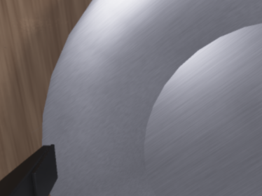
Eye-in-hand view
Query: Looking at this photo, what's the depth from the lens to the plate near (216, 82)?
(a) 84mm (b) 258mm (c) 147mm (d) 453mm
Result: (c) 147mm
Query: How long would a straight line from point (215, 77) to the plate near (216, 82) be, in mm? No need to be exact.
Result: 3mm
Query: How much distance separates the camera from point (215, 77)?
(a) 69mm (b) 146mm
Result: (b) 146mm
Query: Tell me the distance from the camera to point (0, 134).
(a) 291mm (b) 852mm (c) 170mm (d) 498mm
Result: (c) 170mm
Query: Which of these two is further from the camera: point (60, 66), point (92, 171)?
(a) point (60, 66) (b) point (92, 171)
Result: (b) point (92, 171)
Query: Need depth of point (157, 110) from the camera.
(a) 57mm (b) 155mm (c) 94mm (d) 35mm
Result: (b) 155mm
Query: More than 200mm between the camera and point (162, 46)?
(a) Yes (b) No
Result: (b) No
